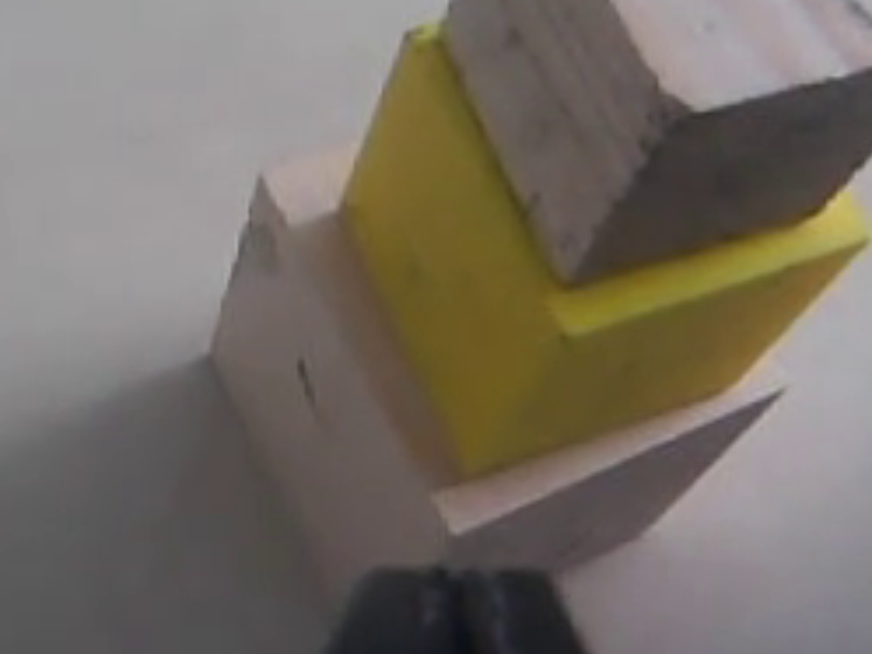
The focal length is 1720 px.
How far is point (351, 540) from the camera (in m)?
0.352
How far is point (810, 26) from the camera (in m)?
0.235
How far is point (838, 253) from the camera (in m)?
0.282
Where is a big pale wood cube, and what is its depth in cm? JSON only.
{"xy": [688, 47], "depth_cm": 22.8}
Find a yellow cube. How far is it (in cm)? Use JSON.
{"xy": [534, 368], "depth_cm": 27.1}
